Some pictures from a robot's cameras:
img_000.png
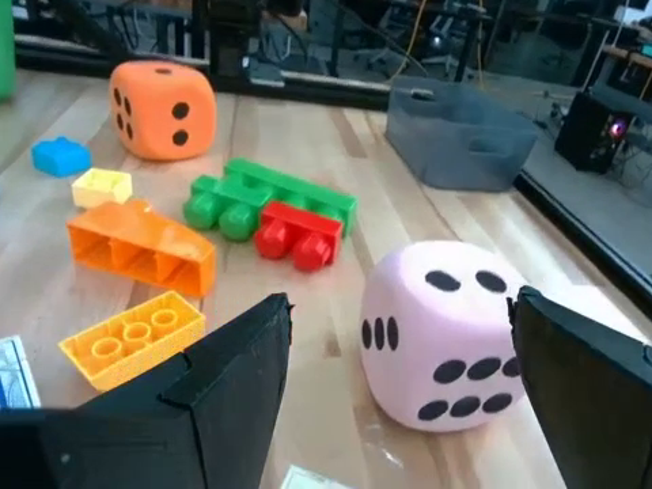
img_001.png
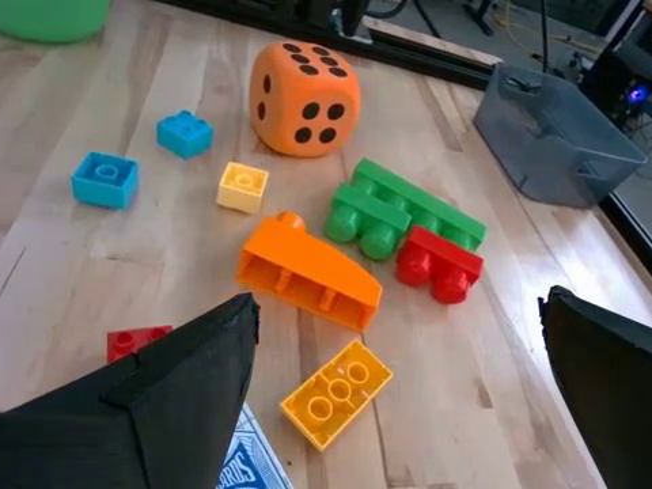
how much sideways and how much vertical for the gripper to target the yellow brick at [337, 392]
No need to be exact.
27 mm left; 112 mm down.
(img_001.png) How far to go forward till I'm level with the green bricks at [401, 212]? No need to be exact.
Around 248 mm.
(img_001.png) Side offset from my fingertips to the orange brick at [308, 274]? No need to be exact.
48 mm left.
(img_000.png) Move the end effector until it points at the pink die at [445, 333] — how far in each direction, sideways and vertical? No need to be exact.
25 mm right; 55 mm down.
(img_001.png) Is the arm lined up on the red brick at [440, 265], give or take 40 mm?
No.
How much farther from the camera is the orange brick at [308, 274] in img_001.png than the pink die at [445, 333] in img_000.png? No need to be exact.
82 mm.
